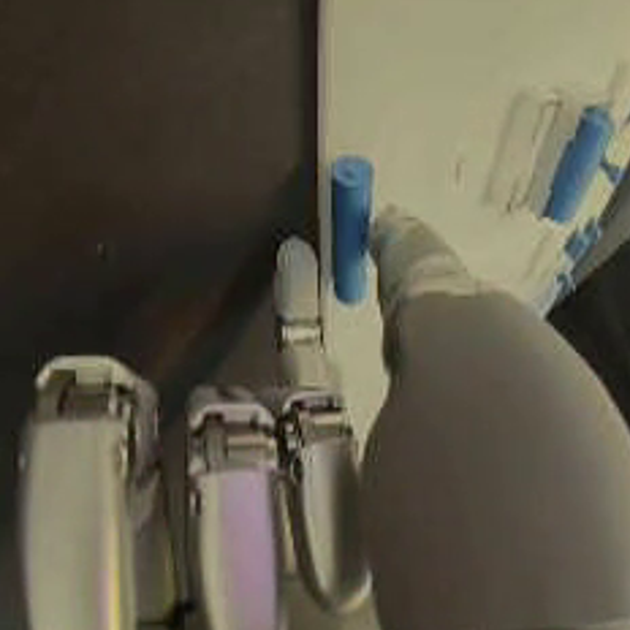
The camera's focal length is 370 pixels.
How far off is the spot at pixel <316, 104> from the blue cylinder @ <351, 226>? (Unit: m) Approximately 0.036 meters
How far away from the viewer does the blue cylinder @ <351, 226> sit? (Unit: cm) Approximately 12.7 centimeters
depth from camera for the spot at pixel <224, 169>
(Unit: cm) Approximately 11.1 centimeters
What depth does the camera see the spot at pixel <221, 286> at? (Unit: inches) Approximately 5.5 inches
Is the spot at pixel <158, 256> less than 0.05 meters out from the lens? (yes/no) No
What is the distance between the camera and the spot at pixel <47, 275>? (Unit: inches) Approximately 4.0 inches
